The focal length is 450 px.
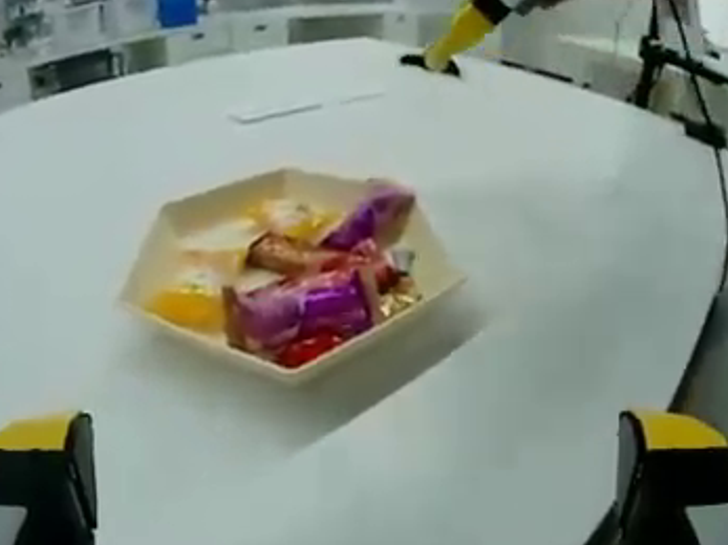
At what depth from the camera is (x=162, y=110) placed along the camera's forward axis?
65.2cm

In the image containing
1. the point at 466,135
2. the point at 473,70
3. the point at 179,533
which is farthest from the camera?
the point at 473,70

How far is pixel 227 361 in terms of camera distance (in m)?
0.24

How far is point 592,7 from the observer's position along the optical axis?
3.63m

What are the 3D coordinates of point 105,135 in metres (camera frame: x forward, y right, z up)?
(0.560, -0.386, 0.199)

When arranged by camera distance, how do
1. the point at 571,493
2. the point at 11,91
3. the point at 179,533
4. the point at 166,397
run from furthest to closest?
the point at 11,91 → the point at 166,397 → the point at 571,493 → the point at 179,533

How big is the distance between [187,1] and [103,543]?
267.8 cm

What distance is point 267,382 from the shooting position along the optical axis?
9.16 inches

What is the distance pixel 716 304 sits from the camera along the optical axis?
285 millimetres

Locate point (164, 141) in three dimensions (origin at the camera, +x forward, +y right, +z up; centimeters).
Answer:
(52.7, -26.4, 17.0)

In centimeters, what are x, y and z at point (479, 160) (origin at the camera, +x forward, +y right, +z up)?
(49.0, 13.5, 12.8)

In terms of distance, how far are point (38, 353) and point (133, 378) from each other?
7.7cm

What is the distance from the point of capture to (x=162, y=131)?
1.839ft

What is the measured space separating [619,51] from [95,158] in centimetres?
228.0

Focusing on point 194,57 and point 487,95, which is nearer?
point 487,95

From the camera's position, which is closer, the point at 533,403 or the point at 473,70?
the point at 533,403

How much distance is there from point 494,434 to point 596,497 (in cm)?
6.5

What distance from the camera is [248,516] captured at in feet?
0.55

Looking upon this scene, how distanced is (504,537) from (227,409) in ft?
0.49

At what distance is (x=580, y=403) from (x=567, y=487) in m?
0.06

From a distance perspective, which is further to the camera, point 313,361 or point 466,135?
point 466,135

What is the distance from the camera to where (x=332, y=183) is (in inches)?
14.20

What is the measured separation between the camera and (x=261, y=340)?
23.0cm
